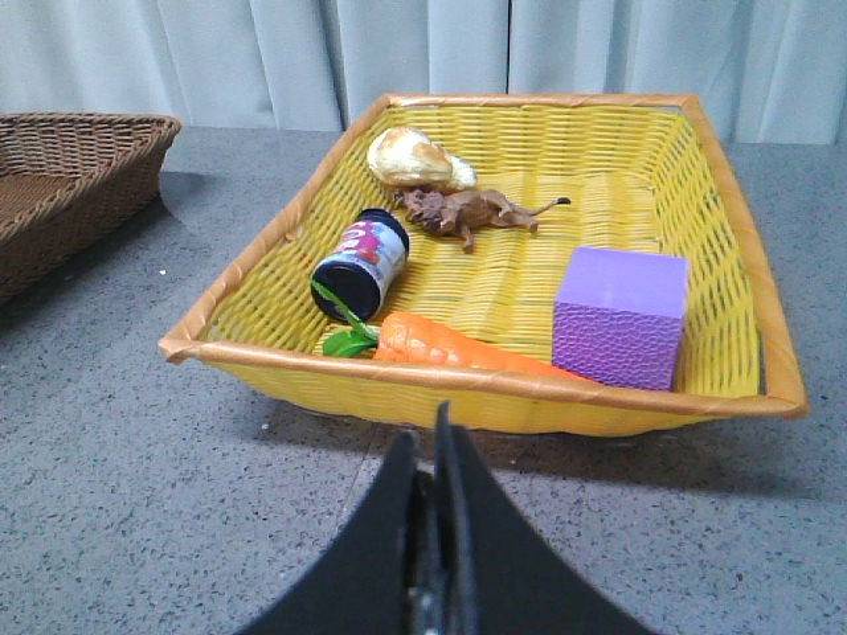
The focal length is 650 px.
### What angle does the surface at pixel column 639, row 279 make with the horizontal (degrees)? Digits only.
0

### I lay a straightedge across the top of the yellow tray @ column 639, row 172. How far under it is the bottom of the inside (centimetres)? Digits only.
7

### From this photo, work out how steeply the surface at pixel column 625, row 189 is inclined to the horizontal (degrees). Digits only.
5

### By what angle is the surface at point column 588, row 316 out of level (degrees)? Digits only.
88

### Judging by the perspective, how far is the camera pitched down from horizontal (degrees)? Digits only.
34

